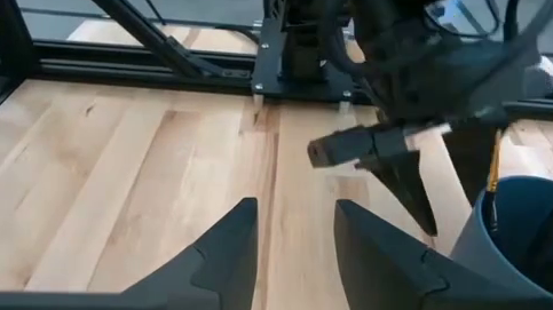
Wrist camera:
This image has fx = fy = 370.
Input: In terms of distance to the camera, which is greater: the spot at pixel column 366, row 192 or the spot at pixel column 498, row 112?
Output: In terms of distance to the camera, between the spot at pixel column 366, row 192 and the spot at pixel column 498, row 112 the larger belongs to the spot at pixel column 366, row 192.
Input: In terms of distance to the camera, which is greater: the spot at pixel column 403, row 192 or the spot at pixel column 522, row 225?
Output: In terms of distance to the camera, between the spot at pixel column 403, row 192 and the spot at pixel column 522, row 225 the larger belongs to the spot at pixel column 403, row 192.
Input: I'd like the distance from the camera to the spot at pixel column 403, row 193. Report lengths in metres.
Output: The camera sees the spot at pixel column 403, row 193 at a depth of 0.276 m.
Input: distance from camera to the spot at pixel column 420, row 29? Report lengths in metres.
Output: The spot at pixel column 420, row 29 has a depth from the camera of 0.253 m.
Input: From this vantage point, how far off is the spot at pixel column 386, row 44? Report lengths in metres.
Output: Measured from the camera, the spot at pixel column 386, row 44 is 0.259 m away.
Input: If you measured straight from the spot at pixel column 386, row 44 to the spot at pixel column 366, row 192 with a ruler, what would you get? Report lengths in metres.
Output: Measured point to point, the spot at pixel column 386, row 44 and the spot at pixel column 366, row 192 are 0.159 m apart.
